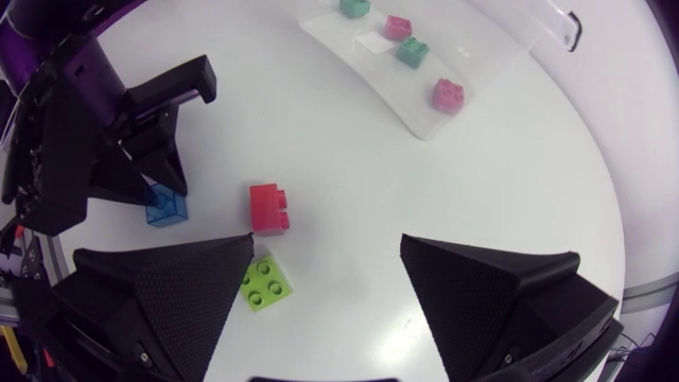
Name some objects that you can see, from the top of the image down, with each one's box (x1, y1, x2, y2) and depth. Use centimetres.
clear plastic container: [296, 0, 544, 139], 31.7 cm
pink toy block: [384, 16, 413, 40], 25.7 cm
teal toy block: [396, 37, 430, 69], 24.4 cm
pink toy block: [433, 79, 465, 115], 22.6 cm
red toy block: [250, 184, 290, 236], 15.8 cm
lime green toy block: [240, 256, 293, 312], 15.0 cm

